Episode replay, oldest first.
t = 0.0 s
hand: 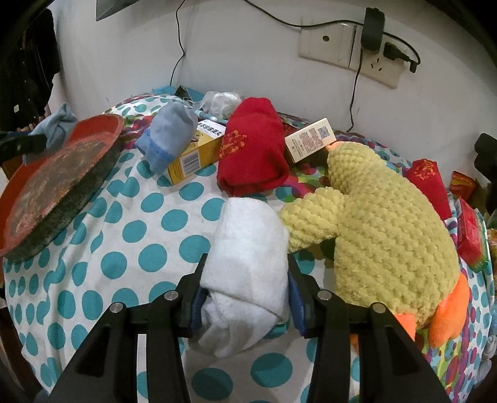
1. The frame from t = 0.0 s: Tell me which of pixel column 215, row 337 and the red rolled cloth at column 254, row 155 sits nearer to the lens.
Pixel column 215, row 337.
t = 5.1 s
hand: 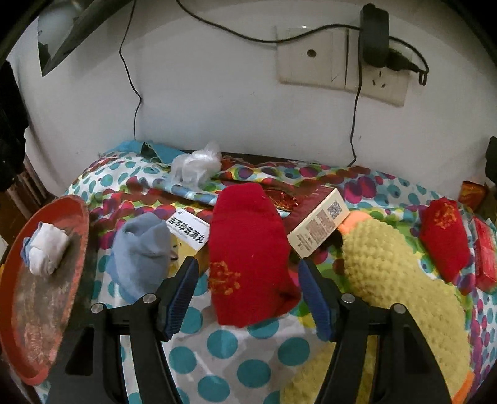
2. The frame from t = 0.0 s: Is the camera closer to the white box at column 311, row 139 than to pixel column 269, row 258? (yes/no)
No.
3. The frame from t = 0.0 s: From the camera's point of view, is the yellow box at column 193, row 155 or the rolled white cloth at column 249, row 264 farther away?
The yellow box.
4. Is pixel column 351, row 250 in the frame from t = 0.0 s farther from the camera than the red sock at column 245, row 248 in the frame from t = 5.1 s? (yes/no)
No.
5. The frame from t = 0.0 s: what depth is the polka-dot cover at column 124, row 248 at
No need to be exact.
0.13 m.
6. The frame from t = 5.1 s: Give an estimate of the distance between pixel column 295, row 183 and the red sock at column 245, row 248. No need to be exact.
0.15 m.
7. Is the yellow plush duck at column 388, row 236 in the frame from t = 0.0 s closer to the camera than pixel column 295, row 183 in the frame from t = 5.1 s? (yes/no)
Yes.
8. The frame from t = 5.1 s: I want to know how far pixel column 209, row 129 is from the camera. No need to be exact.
0.29 m.
